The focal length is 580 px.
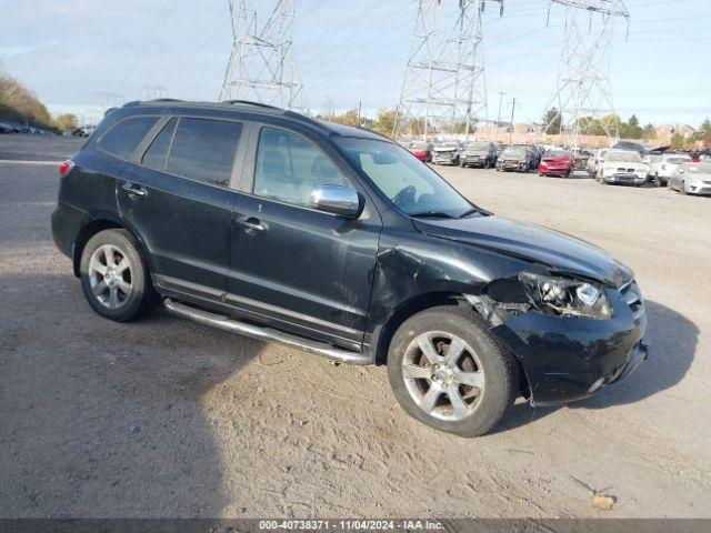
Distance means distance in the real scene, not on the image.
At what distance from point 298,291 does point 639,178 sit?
1061 inches

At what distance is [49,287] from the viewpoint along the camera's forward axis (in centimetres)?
579

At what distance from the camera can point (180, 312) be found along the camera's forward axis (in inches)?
177

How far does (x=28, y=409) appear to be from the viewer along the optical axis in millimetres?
3418

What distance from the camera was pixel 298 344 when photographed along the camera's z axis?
12.8ft

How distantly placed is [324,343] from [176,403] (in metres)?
1.02

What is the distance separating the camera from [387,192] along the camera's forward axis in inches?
156

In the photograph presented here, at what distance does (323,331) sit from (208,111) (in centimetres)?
204

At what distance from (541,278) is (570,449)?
41.3 inches

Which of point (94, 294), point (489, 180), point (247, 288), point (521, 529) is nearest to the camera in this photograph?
point (521, 529)

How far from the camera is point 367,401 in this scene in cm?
389

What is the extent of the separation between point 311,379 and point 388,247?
1178 millimetres

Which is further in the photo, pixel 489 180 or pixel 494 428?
pixel 489 180

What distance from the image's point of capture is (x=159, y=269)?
459 cm

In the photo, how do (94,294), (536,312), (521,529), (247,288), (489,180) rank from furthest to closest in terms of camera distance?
(489,180)
(94,294)
(247,288)
(536,312)
(521,529)

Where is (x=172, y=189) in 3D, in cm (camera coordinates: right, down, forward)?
(-141, -60, 448)

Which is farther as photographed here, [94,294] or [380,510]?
[94,294]

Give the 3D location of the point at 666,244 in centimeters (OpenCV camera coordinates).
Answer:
(561, -39, 1048)

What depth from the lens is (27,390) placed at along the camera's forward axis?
12.0 feet

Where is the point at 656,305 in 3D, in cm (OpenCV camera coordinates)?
(334, 44, 646)

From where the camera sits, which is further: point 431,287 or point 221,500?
point 431,287

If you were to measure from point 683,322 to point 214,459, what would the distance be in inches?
199

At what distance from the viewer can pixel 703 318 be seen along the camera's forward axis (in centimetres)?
617
